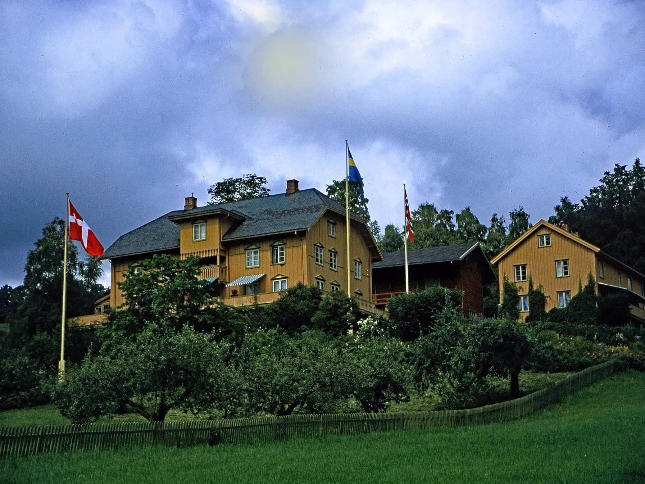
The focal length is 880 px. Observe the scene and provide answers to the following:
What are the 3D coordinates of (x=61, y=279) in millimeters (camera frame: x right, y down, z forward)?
(-19142, 2720, 64241)

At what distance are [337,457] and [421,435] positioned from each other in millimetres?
5769

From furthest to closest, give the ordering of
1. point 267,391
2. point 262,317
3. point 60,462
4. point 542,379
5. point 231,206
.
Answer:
point 231,206 > point 262,317 > point 542,379 > point 267,391 > point 60,462

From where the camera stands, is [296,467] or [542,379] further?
[542,379]

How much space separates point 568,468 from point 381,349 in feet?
61.2

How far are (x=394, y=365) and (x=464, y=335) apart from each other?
415cm

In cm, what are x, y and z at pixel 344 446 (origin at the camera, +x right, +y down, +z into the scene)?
(66, 620, 2668)

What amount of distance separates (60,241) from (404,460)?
169 feet

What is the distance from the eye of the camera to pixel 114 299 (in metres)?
64.6

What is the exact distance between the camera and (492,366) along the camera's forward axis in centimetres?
3752

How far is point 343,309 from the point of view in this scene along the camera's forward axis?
5352cm

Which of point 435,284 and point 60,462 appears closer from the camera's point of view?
point 60,462

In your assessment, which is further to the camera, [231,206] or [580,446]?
[231,206]

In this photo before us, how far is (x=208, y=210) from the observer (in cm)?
6076

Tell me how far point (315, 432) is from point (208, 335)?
5.58 metres

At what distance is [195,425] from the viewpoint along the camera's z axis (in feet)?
86.4

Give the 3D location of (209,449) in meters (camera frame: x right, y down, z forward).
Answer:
(-3.24, 5.98, 25.25)

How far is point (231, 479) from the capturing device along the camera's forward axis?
20666 millimetres

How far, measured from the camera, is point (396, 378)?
35064 mm

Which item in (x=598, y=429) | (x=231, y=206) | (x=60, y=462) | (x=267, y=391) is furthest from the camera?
(x=231, y=206)

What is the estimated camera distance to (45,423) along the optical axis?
36.0m

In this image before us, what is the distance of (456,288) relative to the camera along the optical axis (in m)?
65.8

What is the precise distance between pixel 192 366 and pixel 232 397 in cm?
238
